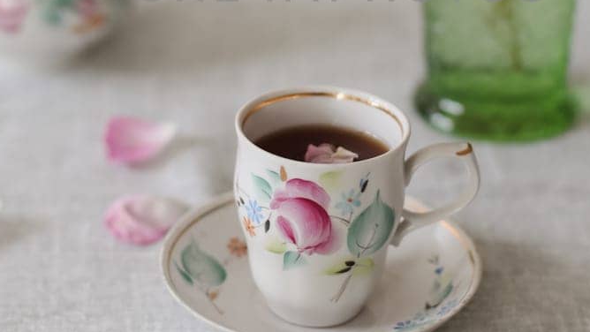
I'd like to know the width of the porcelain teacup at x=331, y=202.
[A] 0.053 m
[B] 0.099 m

B

